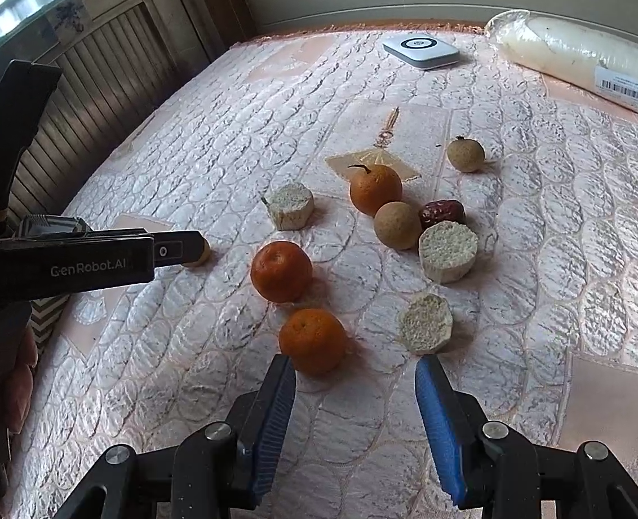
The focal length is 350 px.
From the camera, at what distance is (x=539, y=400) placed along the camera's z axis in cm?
12.5

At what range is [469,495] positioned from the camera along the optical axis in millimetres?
56

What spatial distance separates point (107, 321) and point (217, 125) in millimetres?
243

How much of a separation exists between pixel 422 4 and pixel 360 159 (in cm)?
54.3

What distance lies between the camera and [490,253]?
0.18 metres

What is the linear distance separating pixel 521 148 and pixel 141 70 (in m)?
0.69

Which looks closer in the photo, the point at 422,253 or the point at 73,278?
the point at 73,278

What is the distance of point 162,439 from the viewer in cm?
16.8

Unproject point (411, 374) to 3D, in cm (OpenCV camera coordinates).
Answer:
(4.3, 5.5, 15.4)

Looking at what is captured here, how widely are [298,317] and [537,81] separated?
1.065 feet

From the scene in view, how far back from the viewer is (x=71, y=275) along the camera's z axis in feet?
0.36

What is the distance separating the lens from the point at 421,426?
0.14 m

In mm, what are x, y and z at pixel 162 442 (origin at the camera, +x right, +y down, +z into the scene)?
(-93, 103, 166)

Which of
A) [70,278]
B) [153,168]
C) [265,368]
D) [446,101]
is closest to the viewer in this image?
[70,278]

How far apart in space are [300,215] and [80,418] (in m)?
0.22

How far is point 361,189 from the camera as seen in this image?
0.20 meters

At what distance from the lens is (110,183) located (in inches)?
14.95

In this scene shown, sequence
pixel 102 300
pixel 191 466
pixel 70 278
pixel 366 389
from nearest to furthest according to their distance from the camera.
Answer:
1. pixel 191 466
2. pixel 70 278
3. pixel 366 389
4. pixel 102 300

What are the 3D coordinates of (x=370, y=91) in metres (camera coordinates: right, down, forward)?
(0.049, -0.172, 0.322)

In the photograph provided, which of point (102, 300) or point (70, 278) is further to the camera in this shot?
point (102, 300)

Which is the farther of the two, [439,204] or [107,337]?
[107,337]

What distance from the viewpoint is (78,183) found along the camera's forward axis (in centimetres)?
51.3

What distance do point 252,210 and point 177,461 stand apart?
211 mm
